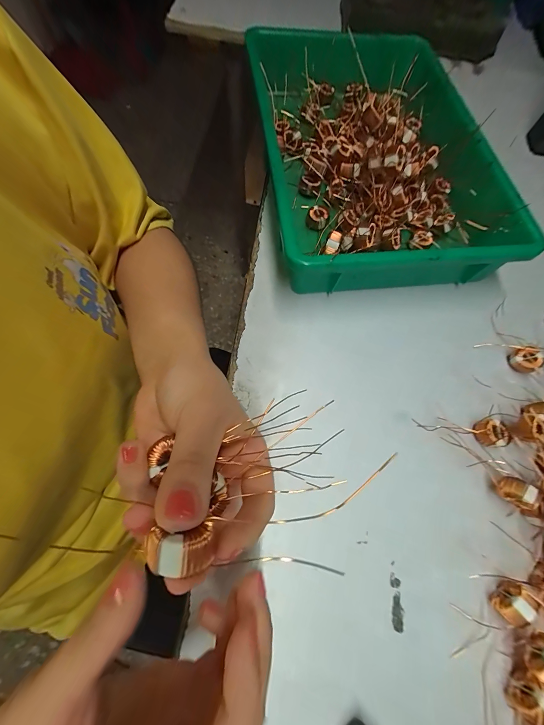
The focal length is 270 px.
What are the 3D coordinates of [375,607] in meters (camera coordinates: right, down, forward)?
(0.075, 0.176, 0.191)

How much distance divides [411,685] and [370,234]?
0.35 metres

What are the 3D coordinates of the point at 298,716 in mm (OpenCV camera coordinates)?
(17, 224, 169)

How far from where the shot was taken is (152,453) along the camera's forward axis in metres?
0.13

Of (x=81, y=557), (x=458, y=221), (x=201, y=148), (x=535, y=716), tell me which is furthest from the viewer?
(x=201, y=148)

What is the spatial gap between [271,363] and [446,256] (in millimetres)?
180

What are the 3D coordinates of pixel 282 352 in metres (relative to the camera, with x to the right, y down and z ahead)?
(0.011, -0.009, 0.260)

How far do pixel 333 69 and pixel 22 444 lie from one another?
54.3 centimetres

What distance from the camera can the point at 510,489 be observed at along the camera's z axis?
20.5 centimetres

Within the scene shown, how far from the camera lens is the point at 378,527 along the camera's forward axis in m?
0.21

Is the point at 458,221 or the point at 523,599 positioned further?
the point at 458,221

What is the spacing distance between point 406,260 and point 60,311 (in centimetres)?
26.8

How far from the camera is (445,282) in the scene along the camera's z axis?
0.974 ft

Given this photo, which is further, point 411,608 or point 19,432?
point 411,608

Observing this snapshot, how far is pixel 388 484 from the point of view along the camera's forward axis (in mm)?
223

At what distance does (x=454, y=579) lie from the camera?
0.655 ft

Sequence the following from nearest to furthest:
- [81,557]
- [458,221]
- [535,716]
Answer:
[535,716] < [81,557] < [458,221]

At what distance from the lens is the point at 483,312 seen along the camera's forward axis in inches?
11.45

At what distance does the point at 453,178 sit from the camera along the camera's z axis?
316 millimetres

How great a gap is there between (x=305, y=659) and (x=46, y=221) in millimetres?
345

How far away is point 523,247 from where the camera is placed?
242 millimetres

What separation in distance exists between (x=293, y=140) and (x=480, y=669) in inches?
20.66

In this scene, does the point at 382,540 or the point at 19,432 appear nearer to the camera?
the point at 19,432
